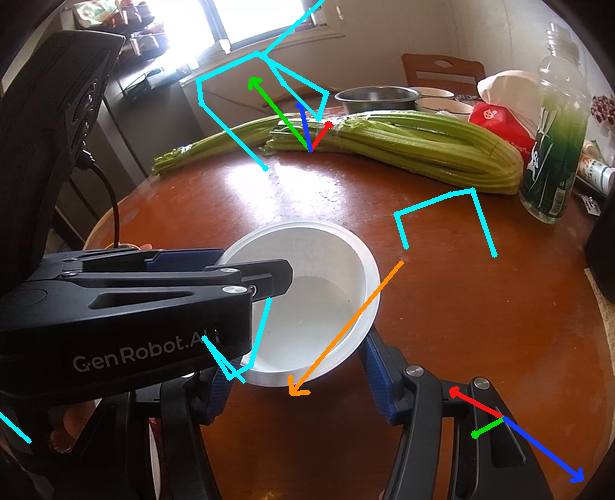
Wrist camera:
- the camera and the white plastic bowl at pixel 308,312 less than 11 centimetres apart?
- no
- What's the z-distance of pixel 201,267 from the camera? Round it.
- 15 centimetres
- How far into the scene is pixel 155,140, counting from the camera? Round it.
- 83 centimetres
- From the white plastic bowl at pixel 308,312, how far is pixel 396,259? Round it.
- 9 centimetres
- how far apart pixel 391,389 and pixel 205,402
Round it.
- 6 centimetres
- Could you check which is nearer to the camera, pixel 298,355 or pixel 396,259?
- pixel 298,355
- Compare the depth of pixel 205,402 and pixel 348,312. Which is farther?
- pixel 348,312
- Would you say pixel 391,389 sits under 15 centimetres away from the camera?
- yes
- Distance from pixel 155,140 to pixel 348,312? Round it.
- 114 centimetres
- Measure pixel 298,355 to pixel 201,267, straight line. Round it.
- 9 centimetres
